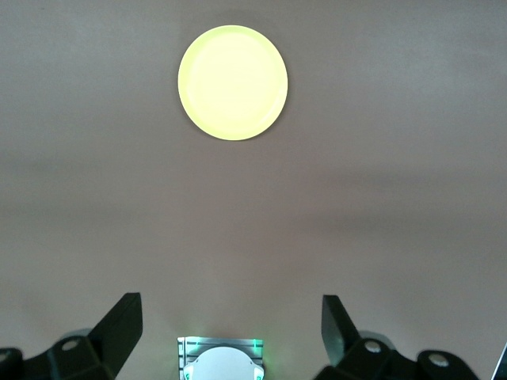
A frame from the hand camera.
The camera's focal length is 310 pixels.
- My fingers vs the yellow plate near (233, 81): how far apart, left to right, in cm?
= left 2.4
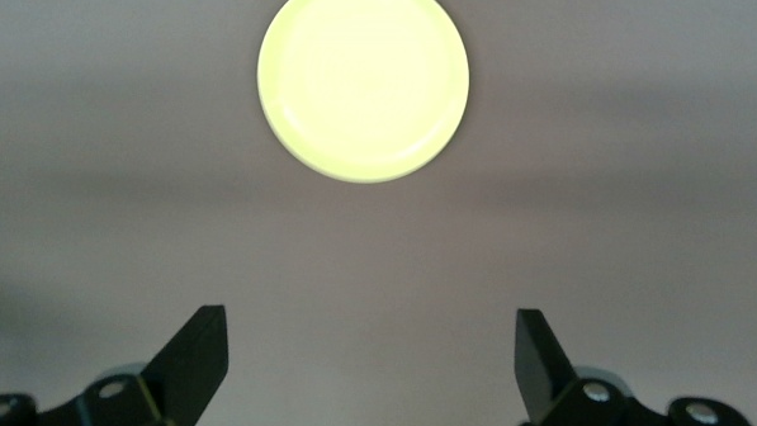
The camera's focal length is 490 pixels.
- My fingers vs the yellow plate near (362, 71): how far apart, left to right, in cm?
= left 2.9
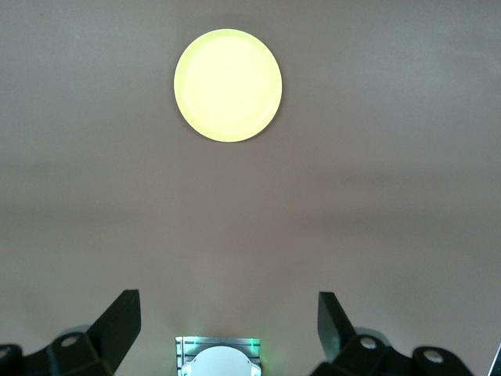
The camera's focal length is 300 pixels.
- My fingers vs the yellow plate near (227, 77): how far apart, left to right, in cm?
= left 2.9
